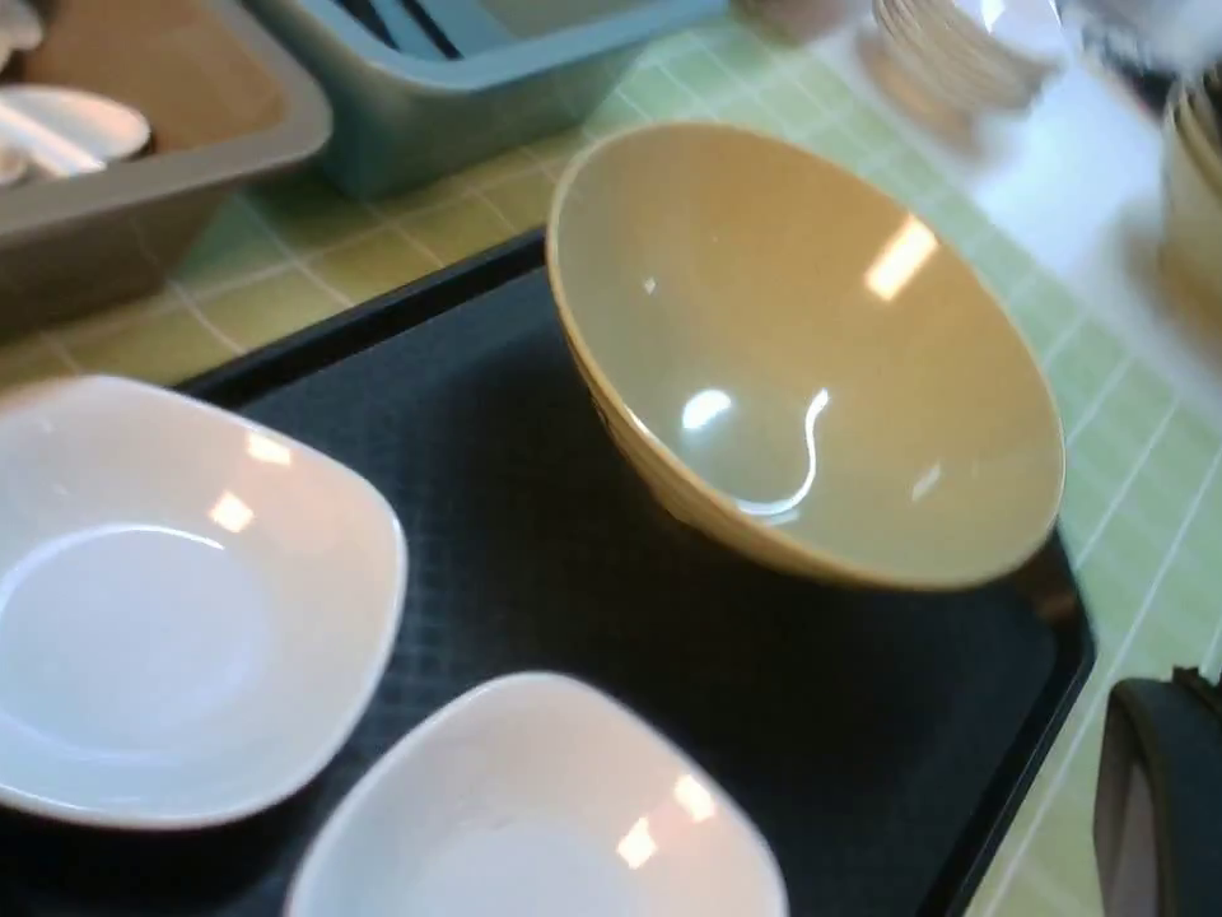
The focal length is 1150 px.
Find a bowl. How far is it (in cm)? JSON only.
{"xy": [797, 339], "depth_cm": 51.2}
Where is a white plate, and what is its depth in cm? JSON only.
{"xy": [180, 558], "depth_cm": 33.4}
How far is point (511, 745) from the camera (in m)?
0.333
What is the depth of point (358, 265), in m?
0.454
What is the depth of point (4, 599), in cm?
30.3
